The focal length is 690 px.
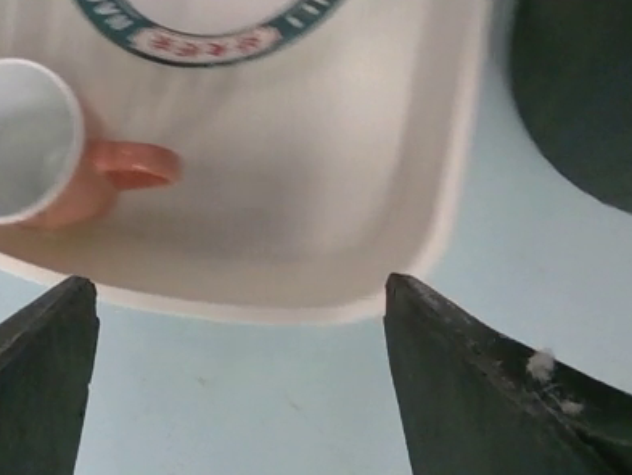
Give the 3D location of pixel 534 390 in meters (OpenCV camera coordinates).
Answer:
(0.026, 0.019, 0.089)

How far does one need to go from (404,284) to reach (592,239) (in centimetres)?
28.3

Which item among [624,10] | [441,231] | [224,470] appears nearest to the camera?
[624,10]

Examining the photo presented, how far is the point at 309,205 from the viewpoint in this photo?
40.4 cm

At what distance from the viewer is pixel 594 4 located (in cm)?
23.5

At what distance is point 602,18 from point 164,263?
0.264 m

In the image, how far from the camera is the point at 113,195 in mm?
377

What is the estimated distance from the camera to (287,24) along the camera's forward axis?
1.315 ft

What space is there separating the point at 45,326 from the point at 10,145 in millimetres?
271

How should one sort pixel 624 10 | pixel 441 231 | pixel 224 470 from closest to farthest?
1. pixel 624 10
2. pixel 441 231
3. pixel 224 470

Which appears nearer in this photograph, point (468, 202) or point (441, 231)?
point (441, 231)

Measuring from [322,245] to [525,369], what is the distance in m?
0.307

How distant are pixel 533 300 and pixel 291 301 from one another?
0.141 meters

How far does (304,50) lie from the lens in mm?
412

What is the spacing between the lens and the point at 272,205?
1.331ft

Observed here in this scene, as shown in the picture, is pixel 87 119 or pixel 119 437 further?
pixel 119 437

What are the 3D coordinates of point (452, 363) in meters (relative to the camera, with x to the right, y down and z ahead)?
(0.020, 0.018, 0.105)

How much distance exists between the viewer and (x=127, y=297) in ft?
1.078

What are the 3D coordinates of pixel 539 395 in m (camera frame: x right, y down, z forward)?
(0.027, 0.019, 0.087)

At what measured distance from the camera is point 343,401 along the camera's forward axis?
1.287 ft

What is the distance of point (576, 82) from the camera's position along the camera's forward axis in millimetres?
287

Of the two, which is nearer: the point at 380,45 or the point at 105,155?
the point at 105,155

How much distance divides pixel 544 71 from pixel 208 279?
0.682ft
